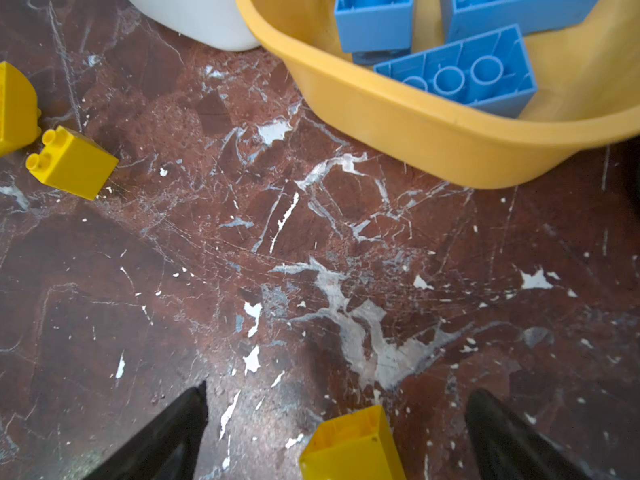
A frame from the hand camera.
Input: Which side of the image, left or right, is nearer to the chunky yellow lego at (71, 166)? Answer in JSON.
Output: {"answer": "left"}
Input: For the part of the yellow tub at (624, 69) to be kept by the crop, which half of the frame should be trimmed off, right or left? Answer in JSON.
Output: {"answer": "left"}
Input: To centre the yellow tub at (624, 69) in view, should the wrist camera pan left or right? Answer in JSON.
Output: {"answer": "right"}
